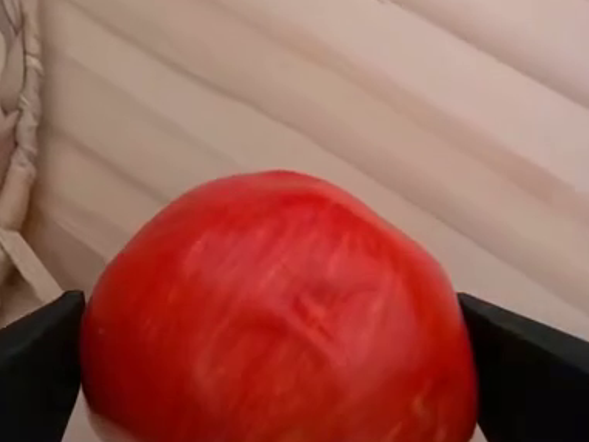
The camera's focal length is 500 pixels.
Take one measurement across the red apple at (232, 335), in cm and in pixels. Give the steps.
Real span ≈ 6.7 cm
Endpoints: (81, 335), (467, 335)
Span in the image = 467 - 81 = 386 px
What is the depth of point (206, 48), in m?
0.157
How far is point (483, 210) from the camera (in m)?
0.138
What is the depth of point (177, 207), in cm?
9.1
